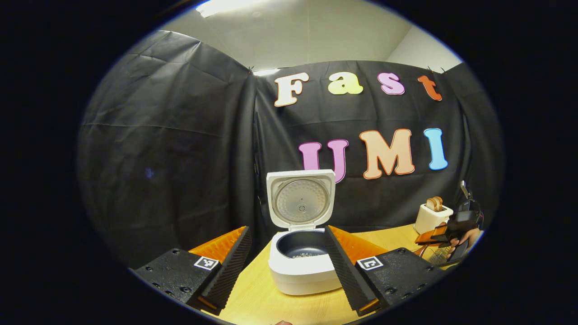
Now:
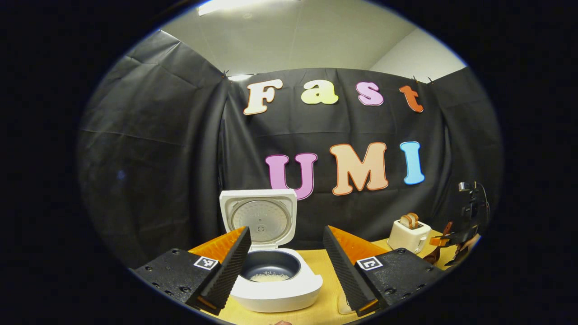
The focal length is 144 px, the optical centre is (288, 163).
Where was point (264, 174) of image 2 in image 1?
[298, 161]
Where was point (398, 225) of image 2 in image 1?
[424, 209]
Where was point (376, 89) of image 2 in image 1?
[397, 79]
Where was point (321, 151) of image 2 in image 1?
[352, 138]
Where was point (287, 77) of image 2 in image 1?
[312, 70]
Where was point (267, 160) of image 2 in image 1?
[300, 147]
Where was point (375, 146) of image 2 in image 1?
[401, 132]
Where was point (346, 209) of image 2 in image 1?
[377, 193]
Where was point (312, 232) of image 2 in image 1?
[342, 215]
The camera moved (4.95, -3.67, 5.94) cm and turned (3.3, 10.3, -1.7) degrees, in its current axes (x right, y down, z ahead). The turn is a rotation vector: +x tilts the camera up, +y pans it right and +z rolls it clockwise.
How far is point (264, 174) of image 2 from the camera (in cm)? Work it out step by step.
Same point in image 1: (298, 161)
Lens distortion: small
Without the rotation = (298, 161) rotated by (-3.3, -10.3, 1.7) degrees = (272, 169)
Shift in x = 272 - 264 = 8 px, too small to triangulate
Estimated depth ≈ 86.5 cm
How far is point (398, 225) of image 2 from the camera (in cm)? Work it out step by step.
Same point in image 1: (424, 209)
Lens distortion: too large to triangulate
Estimated depth ≈ 47.7 cm
